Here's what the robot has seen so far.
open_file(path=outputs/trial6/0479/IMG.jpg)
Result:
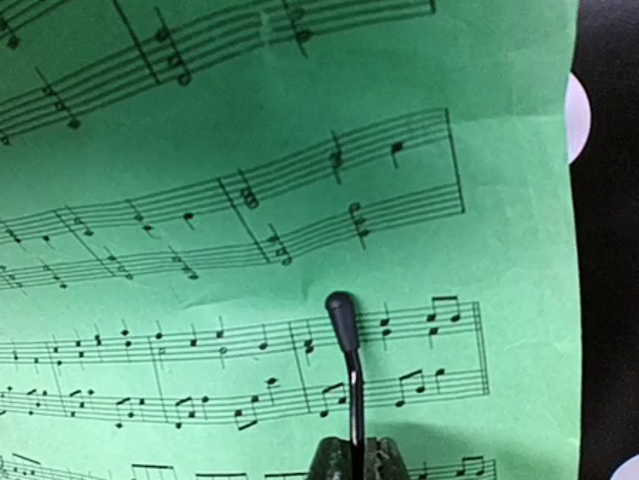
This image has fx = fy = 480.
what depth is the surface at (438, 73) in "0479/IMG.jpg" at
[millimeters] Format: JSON {"answer_mm": 75}
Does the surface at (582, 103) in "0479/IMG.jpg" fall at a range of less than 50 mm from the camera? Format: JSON {"answer": false}
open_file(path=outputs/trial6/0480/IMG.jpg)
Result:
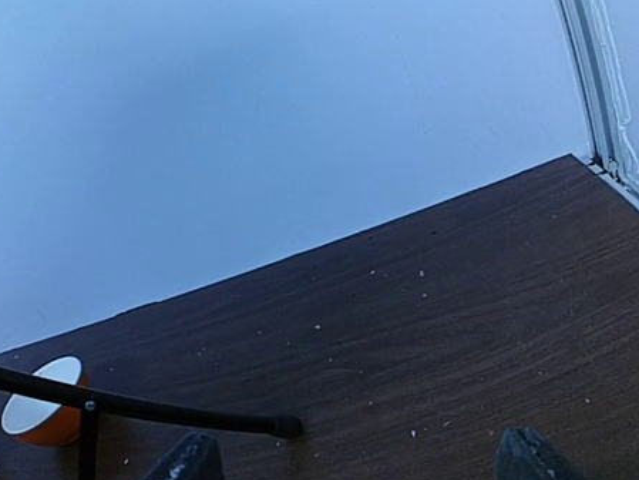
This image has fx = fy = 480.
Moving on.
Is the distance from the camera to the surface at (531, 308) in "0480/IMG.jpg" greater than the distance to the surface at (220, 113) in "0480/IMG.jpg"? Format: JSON {"answer": false}
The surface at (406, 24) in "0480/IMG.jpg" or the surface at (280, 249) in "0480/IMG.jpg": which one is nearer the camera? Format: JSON {"answer": "surface at (406, 24) in \"0480/IMG.jpg\""}
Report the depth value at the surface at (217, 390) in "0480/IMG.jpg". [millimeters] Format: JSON {"answer_mm": 436}
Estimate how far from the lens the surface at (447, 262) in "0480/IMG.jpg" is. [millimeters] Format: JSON {"answer_mm": 459}
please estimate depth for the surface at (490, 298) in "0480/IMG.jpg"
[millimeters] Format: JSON {"answer_mm": 387}
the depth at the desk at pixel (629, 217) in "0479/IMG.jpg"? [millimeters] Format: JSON {"answer_mm": 83}
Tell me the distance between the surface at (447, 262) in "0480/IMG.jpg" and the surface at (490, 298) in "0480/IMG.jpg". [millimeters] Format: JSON {"answer_mm": 79}
